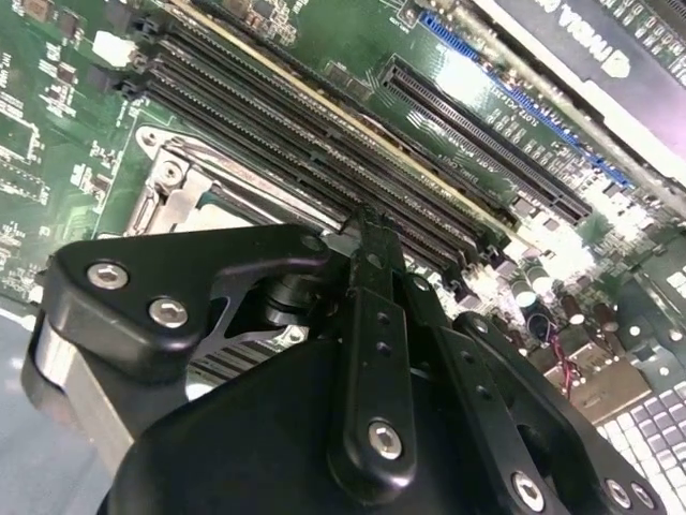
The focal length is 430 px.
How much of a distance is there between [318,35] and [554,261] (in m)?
0.127

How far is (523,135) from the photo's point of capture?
147 mm

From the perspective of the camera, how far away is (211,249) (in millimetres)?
89

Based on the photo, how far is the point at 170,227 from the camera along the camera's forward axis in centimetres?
16.9

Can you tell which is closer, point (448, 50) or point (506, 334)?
point (448, 50)

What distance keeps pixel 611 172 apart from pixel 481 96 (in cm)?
5.0

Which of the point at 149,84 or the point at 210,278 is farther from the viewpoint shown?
the point at 149,84

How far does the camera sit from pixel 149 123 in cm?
15.2

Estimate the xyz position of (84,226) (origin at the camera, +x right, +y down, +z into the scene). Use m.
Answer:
(-0.109, -0.012, 0.179)

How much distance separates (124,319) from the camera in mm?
65

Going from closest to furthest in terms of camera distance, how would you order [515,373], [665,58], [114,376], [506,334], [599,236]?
[114,376], [515,373], [665,58], [599,236], [506,334]

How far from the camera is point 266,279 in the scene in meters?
0.105

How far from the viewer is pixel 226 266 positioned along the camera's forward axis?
0.286ft

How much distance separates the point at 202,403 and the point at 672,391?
178mm

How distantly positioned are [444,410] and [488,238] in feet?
0.307

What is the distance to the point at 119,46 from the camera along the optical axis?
122 mm

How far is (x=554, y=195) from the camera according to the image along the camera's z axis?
0.483ft

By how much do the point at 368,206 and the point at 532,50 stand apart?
9.0cm

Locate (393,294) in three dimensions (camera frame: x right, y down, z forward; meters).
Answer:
(0.015, 0.011, 0.119)

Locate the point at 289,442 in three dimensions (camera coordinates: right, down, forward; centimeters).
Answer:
(-0.8, 2.8, 6.3)

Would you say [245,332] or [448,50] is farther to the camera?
[448,50]

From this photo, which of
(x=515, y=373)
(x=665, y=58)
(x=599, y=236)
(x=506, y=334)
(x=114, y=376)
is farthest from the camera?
(x=506, y=334)

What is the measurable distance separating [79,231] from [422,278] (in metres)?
0.148
